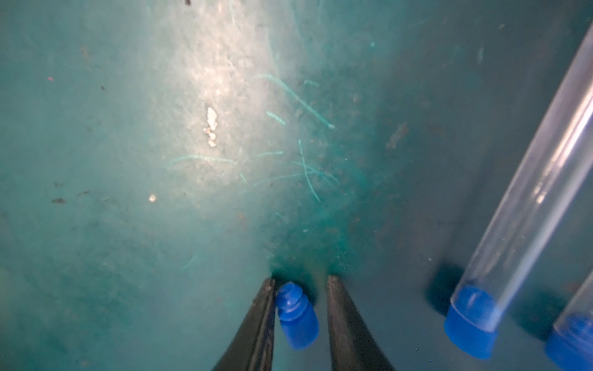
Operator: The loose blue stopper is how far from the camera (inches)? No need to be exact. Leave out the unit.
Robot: 4
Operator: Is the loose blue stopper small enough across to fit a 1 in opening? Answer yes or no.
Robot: yes
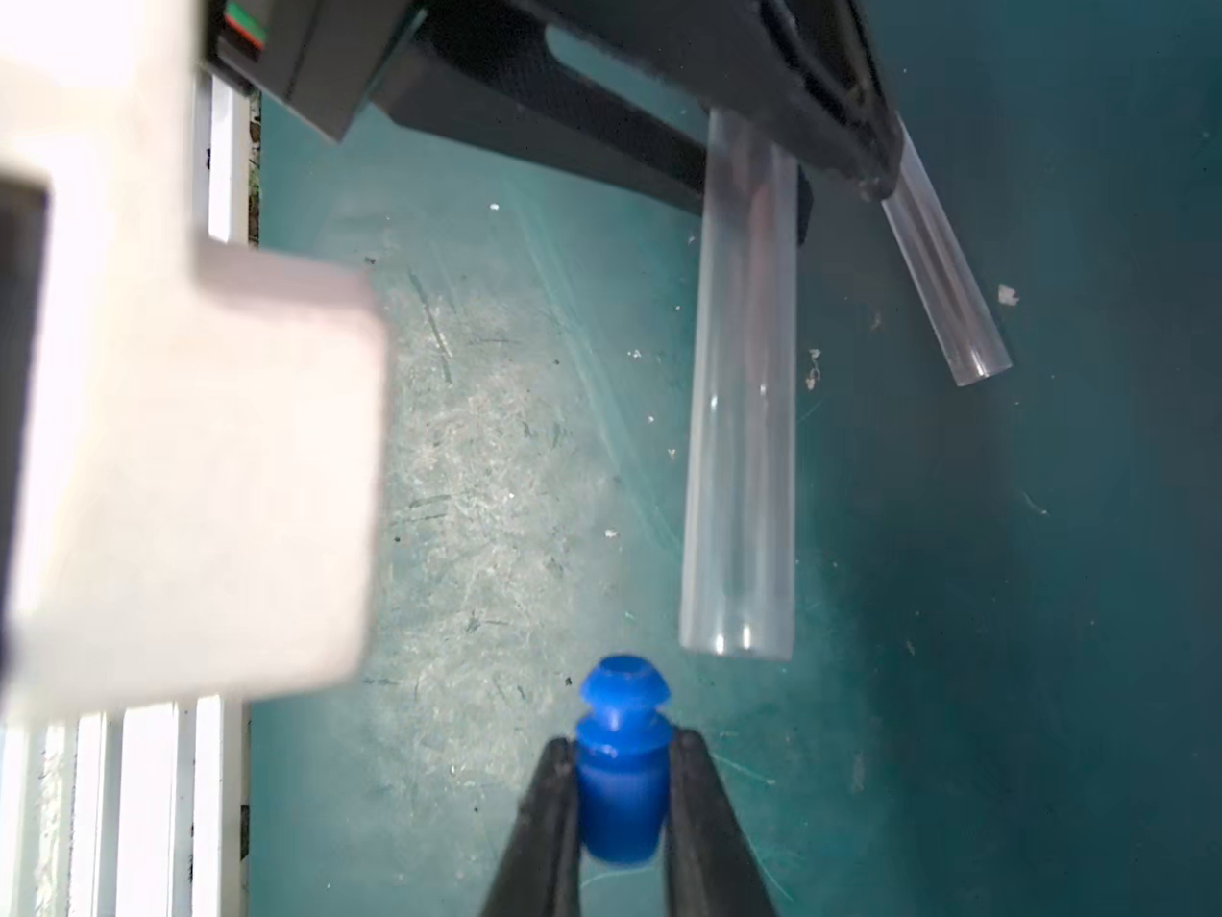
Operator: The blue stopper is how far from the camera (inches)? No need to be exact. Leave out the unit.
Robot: 3
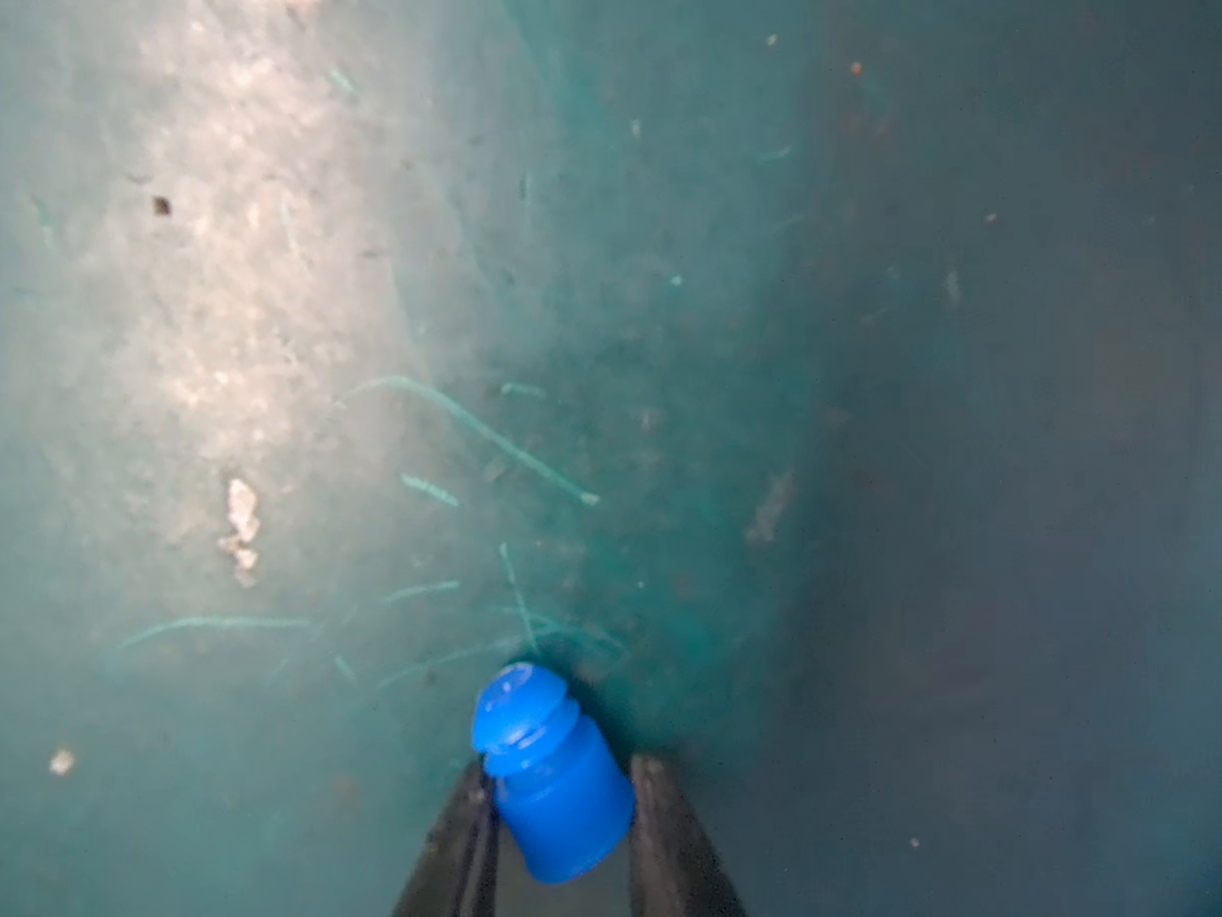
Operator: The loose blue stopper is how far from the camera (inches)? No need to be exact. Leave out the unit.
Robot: 3
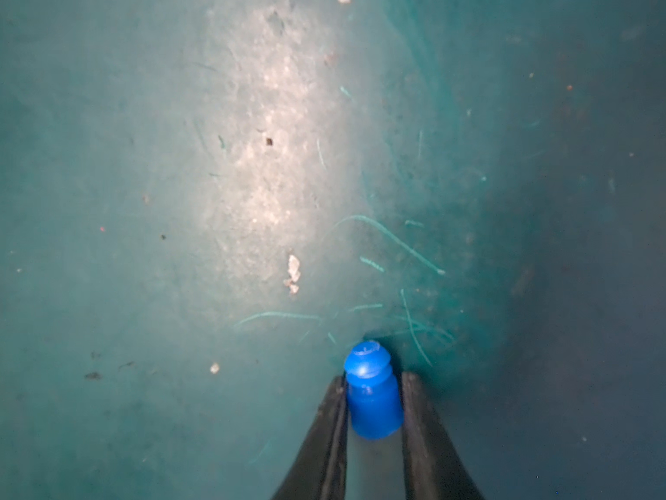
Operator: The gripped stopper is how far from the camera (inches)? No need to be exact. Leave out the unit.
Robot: 3
